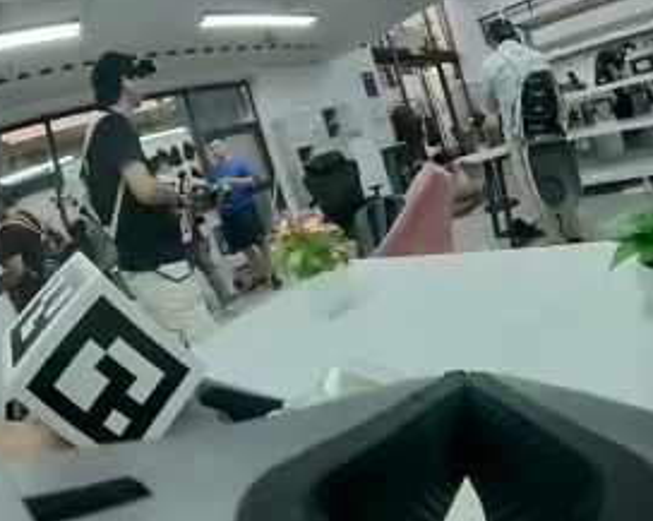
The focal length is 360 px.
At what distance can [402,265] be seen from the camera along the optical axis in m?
0.633

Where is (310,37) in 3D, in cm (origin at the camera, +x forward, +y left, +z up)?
(467.2, 40.0, 306.4)

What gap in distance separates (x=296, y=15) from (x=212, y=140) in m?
2.195

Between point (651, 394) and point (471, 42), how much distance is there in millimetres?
6283

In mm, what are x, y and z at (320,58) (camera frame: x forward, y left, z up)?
(4998, 245, 2919)

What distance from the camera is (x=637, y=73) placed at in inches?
80.06

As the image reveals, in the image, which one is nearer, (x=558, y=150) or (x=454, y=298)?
(x=454, y=298)

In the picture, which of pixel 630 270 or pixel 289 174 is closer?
pixel 630 270

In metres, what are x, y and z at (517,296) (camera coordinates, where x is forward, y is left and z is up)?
(0.366, -0.207, -0.046)

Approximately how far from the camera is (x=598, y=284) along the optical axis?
0.993 feet

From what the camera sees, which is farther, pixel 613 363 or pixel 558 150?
pixel 558 150

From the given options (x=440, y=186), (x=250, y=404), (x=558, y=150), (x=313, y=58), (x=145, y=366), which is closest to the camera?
(x=145, y=366)

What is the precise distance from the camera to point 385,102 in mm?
5226

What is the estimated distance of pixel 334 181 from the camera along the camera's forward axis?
11.056 feet

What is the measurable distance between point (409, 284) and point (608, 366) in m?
0.340

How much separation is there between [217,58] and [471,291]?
5.259 m

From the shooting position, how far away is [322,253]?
0.511 meters

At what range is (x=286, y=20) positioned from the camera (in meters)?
3.283

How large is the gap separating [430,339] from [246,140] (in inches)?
204.71

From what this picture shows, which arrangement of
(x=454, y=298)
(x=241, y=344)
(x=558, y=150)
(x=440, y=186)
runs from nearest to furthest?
(x=454, y=298) → (x=241, y=344) → (x=440, y=186) → (x=558, y=150)

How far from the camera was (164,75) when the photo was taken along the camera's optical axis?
445.2 cm

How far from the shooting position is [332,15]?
4055 millimetres

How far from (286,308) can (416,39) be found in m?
5.580
